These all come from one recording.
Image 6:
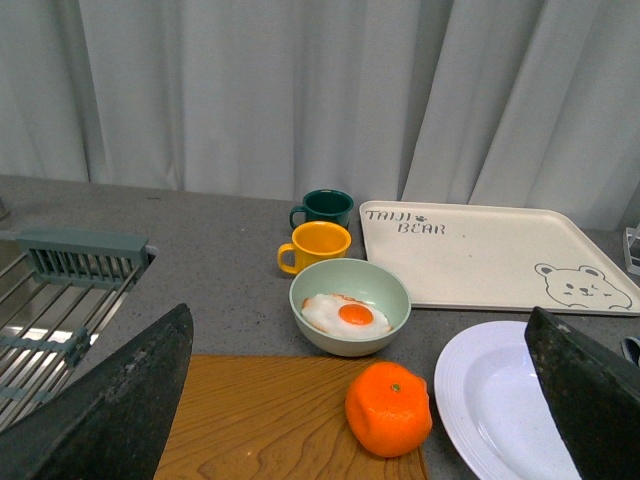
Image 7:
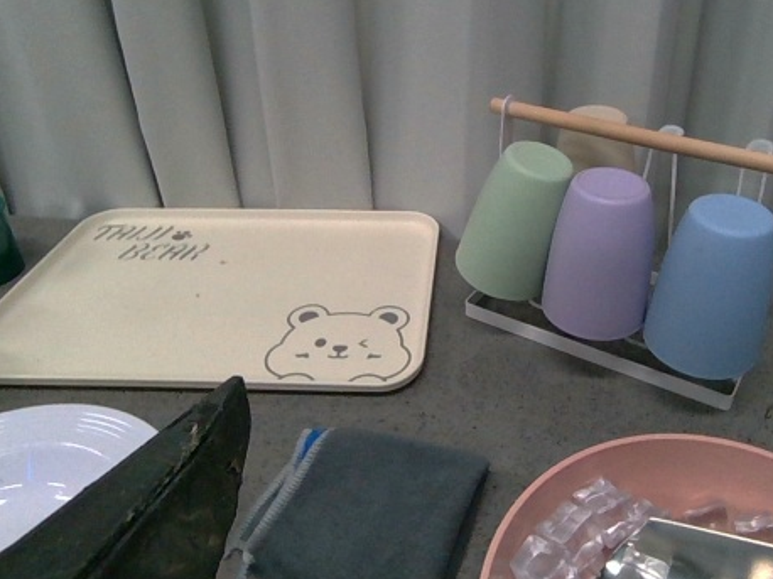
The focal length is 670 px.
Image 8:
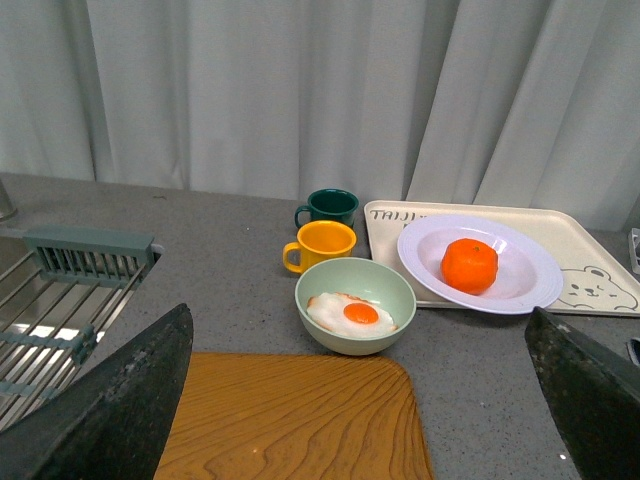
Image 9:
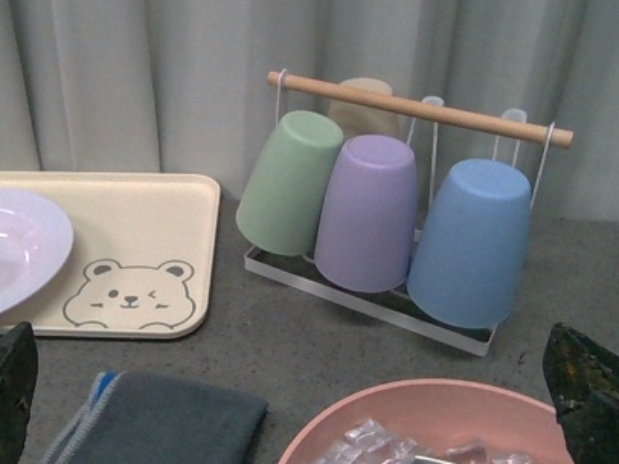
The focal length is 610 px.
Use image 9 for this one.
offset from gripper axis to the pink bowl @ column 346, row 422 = Right: 2.2 in / down: 7.6 in
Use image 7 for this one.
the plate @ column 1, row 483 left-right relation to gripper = Left
